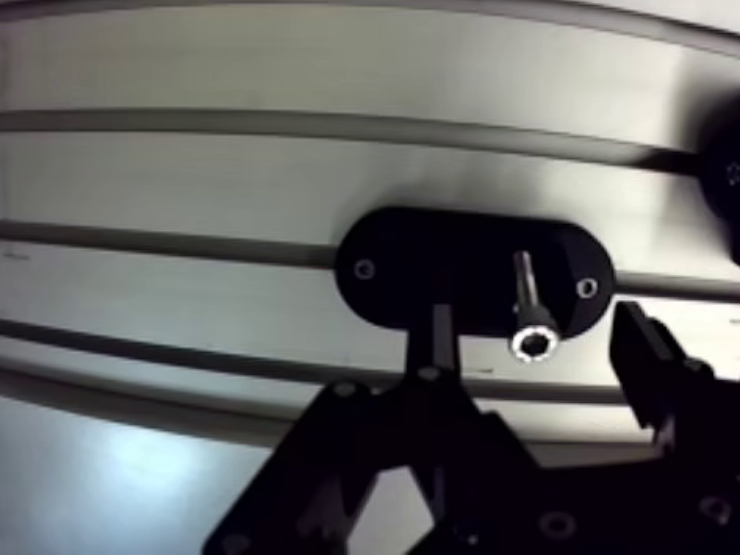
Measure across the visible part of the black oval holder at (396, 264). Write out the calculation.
True span ≈ 10.3 cm
Edges: (335, 262), (614, 286)
Apparent span = √((614 − 335)² + (286 − 262)²) = 280 px
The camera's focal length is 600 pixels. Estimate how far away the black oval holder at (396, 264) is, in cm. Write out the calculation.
Depth = focal length × true span ÷ apparent span = 600 × 10.3 ÷ 280 = 22.1 cm
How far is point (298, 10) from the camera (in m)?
0.199
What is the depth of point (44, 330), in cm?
24.2
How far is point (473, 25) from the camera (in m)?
0.201
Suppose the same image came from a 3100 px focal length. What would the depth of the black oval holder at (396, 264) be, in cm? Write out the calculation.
Depth = focal length × true span ÷ apparent span = 3100 × 10.3 ÷ 280 = 114.0 cm
